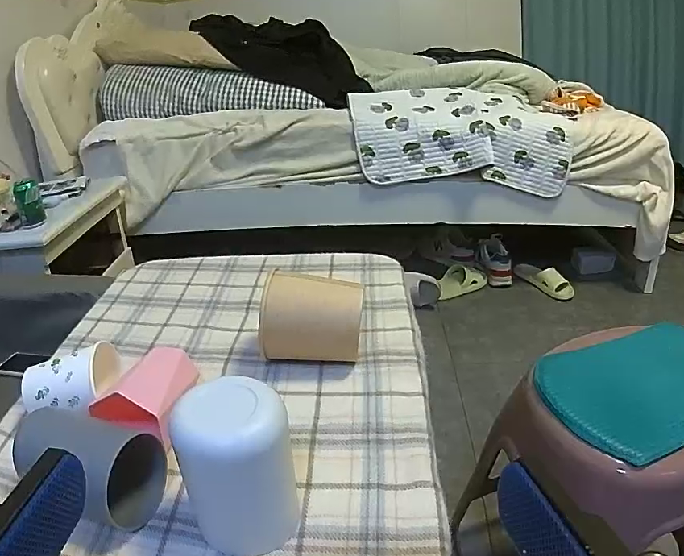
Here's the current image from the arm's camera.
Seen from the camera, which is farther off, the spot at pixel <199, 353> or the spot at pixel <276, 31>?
That's the spot at pixel <276, 31>.
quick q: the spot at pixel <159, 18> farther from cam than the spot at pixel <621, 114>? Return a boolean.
true
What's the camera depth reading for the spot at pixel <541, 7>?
About 2.5 meters.
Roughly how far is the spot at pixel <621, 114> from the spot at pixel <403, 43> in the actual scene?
Estimated: 1.5 meters.
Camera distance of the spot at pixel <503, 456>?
It's about 0.6 meters away.
